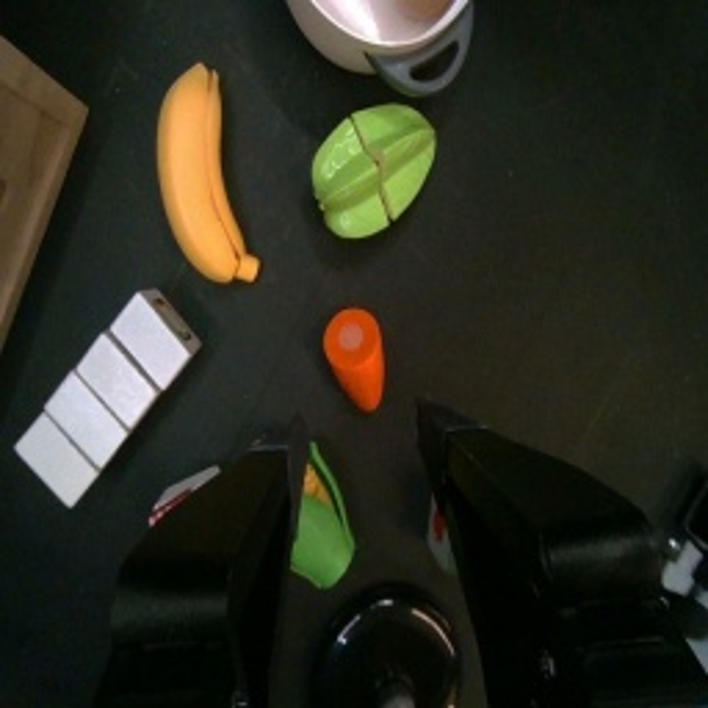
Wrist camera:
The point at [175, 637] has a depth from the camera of 69 mm.
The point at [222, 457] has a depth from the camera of 281 mm.
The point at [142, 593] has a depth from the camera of 69 mm.
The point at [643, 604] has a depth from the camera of 71 mm.
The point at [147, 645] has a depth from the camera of 69 mm.
